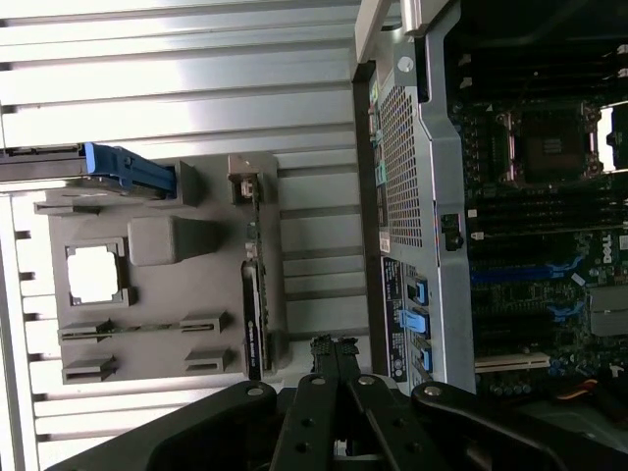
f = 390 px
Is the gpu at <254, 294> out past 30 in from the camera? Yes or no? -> No
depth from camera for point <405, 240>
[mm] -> 269 mm or so.
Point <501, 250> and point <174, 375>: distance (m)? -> ~0.329 m
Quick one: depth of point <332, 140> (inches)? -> That's 14.5 in.
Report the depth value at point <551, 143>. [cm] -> It's about 35.1 cm away.
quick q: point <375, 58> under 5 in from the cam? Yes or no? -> No
